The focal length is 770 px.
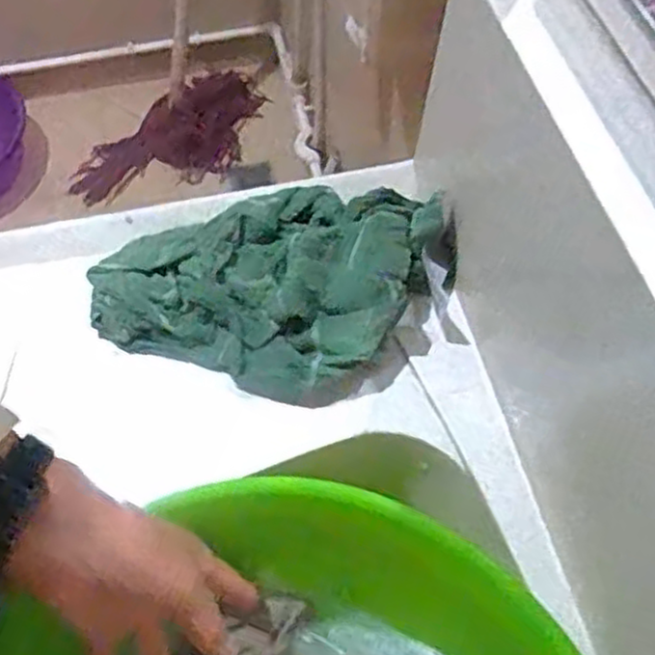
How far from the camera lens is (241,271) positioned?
1.726 ft

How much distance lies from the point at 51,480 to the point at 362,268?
0.237 meters

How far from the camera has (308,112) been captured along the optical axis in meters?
1.512

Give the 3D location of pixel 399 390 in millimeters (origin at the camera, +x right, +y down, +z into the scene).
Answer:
(47, 40, 509)

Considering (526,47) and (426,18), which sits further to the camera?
(426,18)

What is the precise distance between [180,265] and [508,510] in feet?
0.882

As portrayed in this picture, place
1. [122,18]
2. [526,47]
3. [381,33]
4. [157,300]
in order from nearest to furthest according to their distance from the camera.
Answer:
[526,47] → [157,300] → [381,33] → [122,18]

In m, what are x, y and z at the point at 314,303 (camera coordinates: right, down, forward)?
(-0.009, -0.016, 0.501)

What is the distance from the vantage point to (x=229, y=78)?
5.932ft

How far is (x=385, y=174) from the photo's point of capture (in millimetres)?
596

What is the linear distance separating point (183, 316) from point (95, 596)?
0.200 m

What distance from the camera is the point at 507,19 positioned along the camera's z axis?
0.404 m

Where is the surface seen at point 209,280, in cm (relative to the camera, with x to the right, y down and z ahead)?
(-8.2, -3.3, 52.8)

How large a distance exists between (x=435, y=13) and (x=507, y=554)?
0.379 metres

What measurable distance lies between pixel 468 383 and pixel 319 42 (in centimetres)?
104.3

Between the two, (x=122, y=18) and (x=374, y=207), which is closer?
(x=374, y=207)

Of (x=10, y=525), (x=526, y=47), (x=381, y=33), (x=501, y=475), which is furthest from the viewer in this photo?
(x=381, y=33)

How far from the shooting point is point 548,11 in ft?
1.337

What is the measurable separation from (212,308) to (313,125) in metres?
1.052

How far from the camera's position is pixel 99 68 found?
169.9 centimetres

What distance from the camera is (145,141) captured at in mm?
1731

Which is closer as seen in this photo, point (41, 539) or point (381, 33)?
point (41, 539)

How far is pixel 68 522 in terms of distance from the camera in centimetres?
36.8
